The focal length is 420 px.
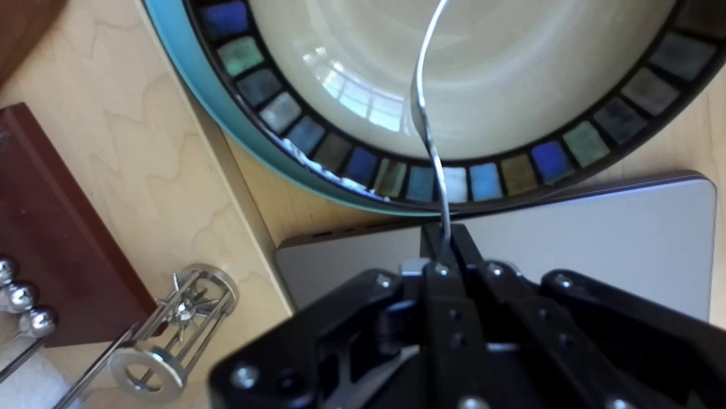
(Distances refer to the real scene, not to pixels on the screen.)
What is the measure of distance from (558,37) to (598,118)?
0.04 m

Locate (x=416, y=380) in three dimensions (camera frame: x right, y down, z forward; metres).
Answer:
(0.010, 0.036, 0.085)

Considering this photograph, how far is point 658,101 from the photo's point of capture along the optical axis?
15.3 cm

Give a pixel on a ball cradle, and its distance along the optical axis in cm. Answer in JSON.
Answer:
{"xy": [51, 227], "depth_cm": 27.8}

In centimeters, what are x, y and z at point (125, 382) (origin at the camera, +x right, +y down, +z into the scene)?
(-13.8, 10.1, 23.9)

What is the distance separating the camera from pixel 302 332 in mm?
97

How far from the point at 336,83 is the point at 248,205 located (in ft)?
0.36

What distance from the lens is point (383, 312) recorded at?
117 millimetres

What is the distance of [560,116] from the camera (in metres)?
0.18

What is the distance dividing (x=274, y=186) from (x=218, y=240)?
5.3 centimetres

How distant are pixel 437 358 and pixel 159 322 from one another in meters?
0.23

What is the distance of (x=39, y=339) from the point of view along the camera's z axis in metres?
0.34

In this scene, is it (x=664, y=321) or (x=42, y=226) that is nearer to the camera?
(x=664, y=321)

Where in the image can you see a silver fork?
[422,111]

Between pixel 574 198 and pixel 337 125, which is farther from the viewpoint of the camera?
pixel 574 198

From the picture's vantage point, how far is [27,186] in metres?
0.26

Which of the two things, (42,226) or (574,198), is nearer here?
(574,198)

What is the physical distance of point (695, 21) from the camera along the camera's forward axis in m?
0.15

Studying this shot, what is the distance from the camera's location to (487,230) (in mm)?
238
